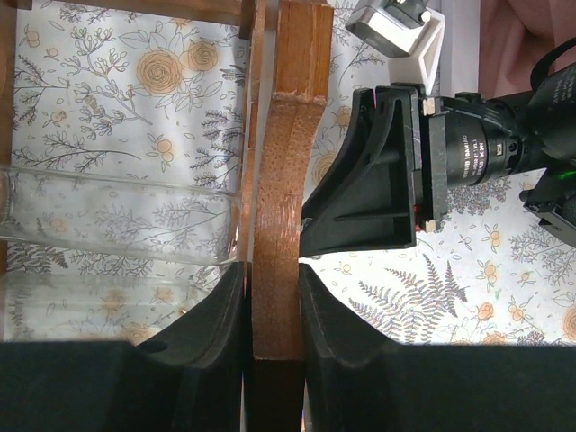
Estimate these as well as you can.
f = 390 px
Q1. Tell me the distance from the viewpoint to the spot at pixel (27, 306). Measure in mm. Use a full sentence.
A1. The spot at pixel (27, 306) lies at roughly 334 mm from the camera.

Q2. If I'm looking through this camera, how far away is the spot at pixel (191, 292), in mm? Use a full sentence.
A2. The estimated depth of the spot at pixel (191, 292) from the camera is 357 mm.

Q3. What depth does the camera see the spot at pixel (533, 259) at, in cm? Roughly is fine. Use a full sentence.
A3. Measured from the camera, the spot at pixel (533, 259) is 42 cm away.

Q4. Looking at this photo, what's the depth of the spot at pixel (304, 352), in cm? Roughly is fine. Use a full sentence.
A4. Looking through the camera, the spot at pixel (304, 352) is about 7 cm away.

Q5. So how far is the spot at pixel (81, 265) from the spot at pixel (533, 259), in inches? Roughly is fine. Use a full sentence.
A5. The spot at pixel (81, 265) and the spot at pixel (533, 259) sit about 18 in from each other.

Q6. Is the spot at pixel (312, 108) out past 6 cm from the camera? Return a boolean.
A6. True

